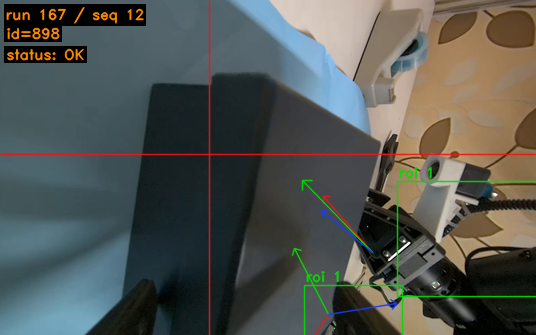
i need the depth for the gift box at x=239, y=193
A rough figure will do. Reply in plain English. It's about 7 centimetres away.
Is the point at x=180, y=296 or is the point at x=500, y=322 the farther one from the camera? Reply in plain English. The point at x=500, y=322 is further.
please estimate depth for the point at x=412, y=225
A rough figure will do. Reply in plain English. Looks like 25 centimetres.
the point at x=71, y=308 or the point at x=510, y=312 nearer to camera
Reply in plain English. The point at x=71, y=308 is the nearer one.
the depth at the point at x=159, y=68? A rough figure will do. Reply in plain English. It's roughly 10 centimetres from the lens.
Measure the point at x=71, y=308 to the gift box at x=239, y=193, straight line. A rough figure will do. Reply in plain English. Estimated: 10 centimetres.
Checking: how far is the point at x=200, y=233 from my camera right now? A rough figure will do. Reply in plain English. 8 centimetres from the camera.
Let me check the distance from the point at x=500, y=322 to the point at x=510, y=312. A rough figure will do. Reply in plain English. Just about 3 centimetres.
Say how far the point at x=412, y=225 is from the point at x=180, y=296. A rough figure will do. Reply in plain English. I get 25 centimetres.
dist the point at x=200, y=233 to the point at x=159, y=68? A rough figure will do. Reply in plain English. It comes to 8 centimetres.
